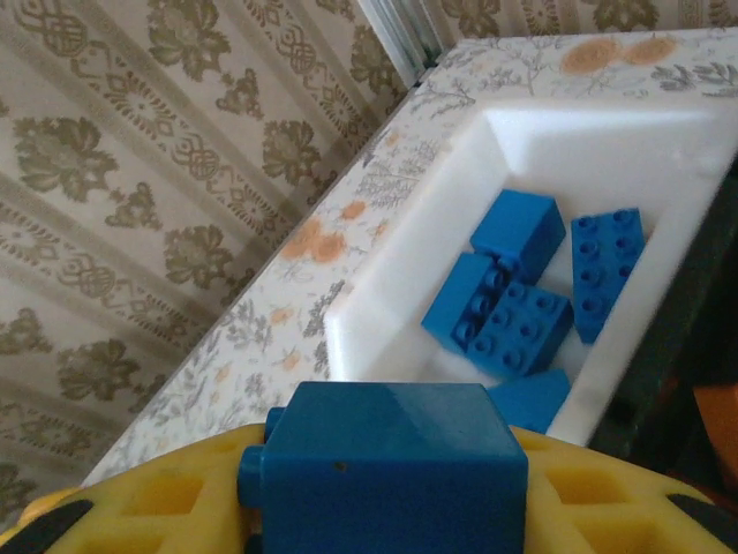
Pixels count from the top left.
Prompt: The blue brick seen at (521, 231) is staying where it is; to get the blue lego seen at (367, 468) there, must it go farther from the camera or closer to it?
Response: farther

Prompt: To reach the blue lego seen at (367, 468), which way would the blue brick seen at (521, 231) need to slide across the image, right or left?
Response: left

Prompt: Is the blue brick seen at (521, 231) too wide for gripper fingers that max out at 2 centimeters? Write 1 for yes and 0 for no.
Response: 1

